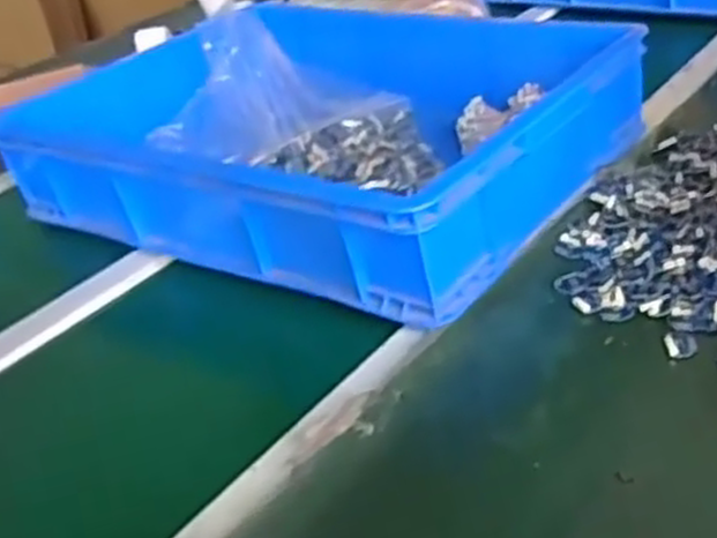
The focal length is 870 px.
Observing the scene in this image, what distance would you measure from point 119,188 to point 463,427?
17.59 inches

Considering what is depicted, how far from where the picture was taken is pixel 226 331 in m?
0.867

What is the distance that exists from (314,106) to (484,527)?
0.519 meters

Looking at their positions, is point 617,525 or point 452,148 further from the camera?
point 452,148

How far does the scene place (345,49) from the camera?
1.068m

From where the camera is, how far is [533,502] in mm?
552

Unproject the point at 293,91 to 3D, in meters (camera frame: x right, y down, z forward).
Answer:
(-0.067, -0.193, 0.970)

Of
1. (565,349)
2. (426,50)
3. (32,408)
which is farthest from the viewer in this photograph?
(426,50)

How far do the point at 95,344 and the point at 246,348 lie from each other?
0.429 ft

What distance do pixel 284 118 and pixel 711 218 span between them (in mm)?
446

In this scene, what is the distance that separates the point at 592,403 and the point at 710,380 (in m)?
0.090

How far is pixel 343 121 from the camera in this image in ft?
3.088

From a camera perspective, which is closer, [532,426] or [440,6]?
[532,426]

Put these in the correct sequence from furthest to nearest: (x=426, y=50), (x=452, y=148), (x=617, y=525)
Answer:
1. (x=426, y=50)
2. (x=452, y=148)
3. (x=617, y=525)

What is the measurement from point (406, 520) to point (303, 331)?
331mm

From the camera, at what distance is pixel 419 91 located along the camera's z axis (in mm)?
999

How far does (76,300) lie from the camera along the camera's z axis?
2.876 ft

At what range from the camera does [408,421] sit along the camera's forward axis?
2.019 feet

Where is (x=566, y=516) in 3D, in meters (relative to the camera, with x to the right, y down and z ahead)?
(0.132, 0.158, 0.542)

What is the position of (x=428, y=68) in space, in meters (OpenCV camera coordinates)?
(0.084, -0.237, 1.027)

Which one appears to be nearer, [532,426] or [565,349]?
[532,426]

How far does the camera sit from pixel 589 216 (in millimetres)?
793

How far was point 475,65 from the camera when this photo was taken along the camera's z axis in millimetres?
1025
